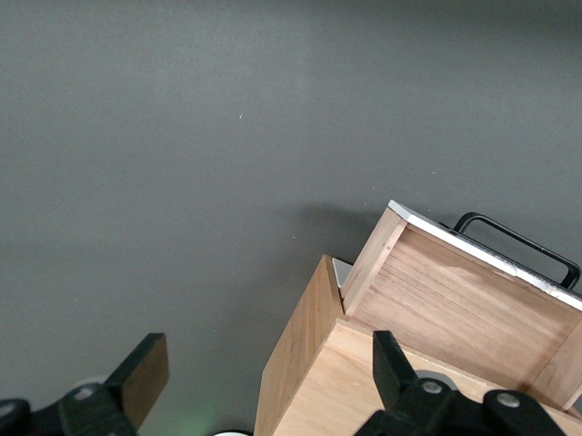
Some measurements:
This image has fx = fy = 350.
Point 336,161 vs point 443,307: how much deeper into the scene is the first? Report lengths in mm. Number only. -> 79
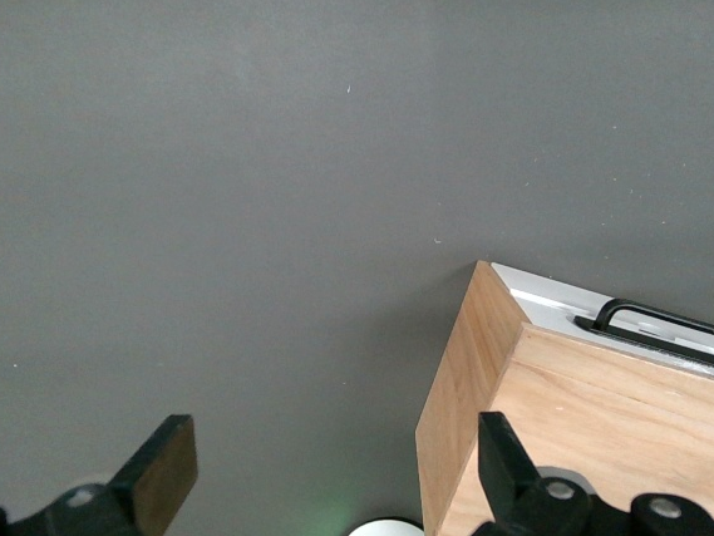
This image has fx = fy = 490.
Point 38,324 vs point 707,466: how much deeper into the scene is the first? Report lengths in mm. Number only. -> 244
